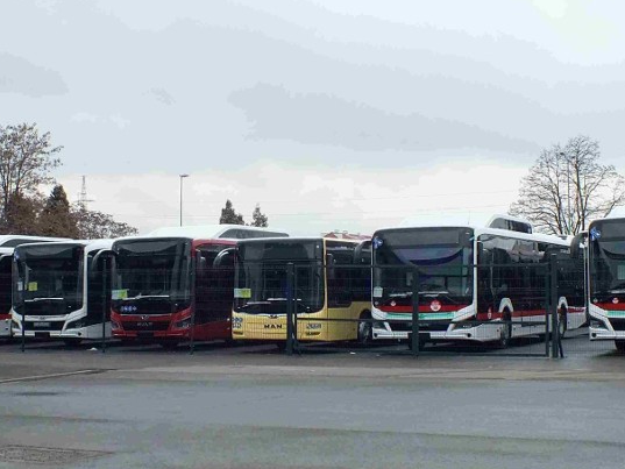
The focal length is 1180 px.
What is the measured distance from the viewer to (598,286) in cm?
2554

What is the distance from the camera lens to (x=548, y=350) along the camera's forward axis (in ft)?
82.7

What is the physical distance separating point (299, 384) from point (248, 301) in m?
10.8

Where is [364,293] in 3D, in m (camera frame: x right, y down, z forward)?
(1.29, 1.47, 29.39)

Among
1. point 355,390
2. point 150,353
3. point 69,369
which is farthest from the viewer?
point 150,353

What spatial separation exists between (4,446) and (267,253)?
1784 centimetres

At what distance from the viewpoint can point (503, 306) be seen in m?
27.9

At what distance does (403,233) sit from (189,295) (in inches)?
241

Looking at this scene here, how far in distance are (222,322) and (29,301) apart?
17.8ft

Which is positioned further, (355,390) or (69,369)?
(69,369)

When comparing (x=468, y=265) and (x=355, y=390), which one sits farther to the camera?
(x=468, y=265)

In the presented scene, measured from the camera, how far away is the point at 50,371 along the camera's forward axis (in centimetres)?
2210

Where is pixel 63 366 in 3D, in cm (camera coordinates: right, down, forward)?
(-508, 269, 2394)

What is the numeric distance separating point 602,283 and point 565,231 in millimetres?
38803

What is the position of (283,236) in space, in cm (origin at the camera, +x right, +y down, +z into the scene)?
(-75, 6, 3027)

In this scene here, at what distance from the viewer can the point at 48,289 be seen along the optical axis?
3205cm

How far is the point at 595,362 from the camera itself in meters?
23.6

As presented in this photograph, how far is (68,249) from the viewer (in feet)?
105

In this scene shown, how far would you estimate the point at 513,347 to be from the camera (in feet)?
98.2

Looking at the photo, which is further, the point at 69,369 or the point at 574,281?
the point at 574,281

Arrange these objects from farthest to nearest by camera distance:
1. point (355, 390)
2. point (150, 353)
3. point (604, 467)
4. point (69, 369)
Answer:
point (150, 353)
point (69, 369)
point (355, 390)
point (604, 467)

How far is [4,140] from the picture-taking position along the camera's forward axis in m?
60.3

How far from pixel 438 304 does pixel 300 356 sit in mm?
3339
